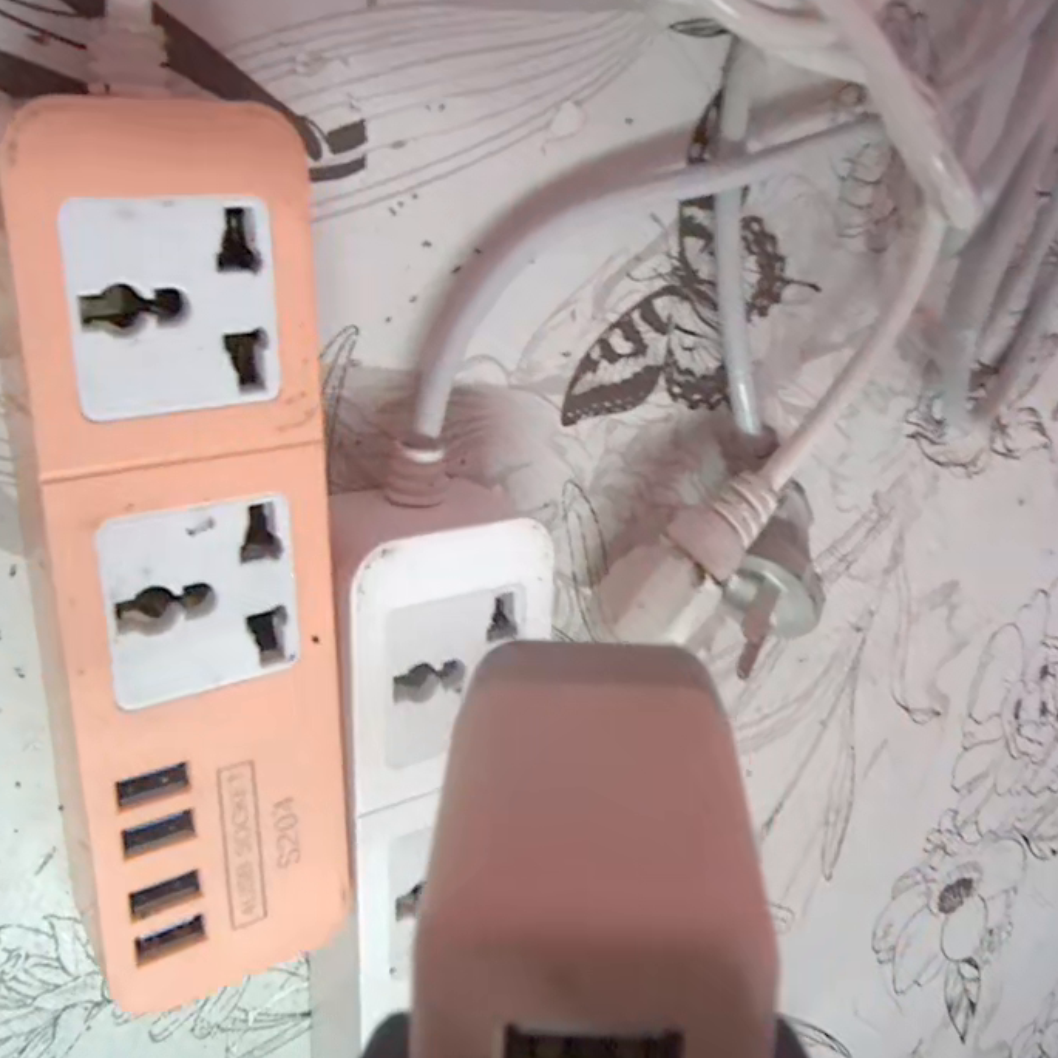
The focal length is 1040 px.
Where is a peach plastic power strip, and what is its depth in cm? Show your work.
Pixel: (138, 200)
Edge pixels: (134, 100), (237, 979)
Size in pixels = √((237 − 134)² + (979 − 100)²) = 885 px
Real size ≈ 15.8 cm
Distance = focal length × real size ÷ size in pixels = 1040 × 15.8 ÷ 885 = 18.6 cm
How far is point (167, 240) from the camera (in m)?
0.173
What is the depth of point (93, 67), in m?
0.178
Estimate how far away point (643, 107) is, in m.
0.256
